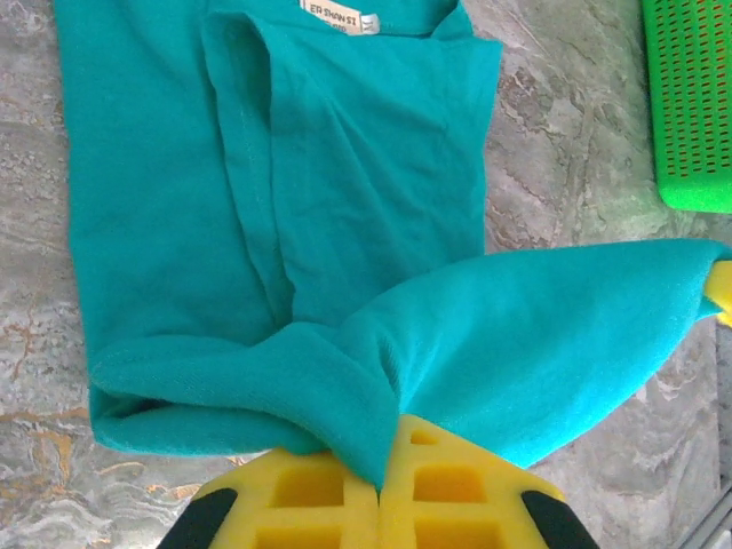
For this image, is the camera closer to the surface at <450, 79> or not, when compared with the surface at <68, 517>? Reply YES or NO.
=> NO
how about the surface at <402, 18>, is it farther than 100 mm from the camera
Reply YES or NO.
=> YES
What is the depth value of the surface at <63, 86>?
=> The surface at <63, 86> sits about 167 mm away.
Would you say the surface at <183, 472> or the surface at <380, 235> is farther from the camera?
=> The surface at <380, 235> is farther.
distance camera the surface at <523, 224>
=> 340 mm.
Give an estimate of the distance between the surface at <68, 517> and the surface at <183, 472>.
=> 42 mm
